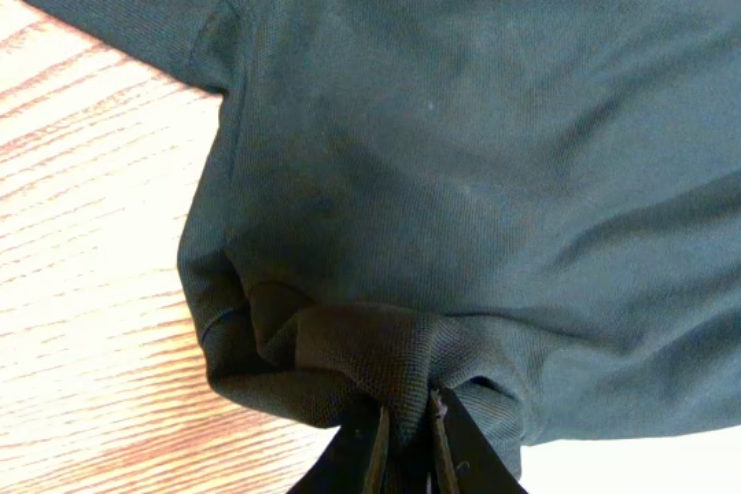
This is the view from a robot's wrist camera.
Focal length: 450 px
1. Does the fabric seen at column 520, row 218 sit on the left-hand side of the gripper in this picture?
1. No
2. Yes
1
2. If we only count the gripper's forward direction, how far is the fabric seen at column 520, row 218 from the fingertips?
1. 0.047 m
2. 0.227 m
3. 0.103 m
3
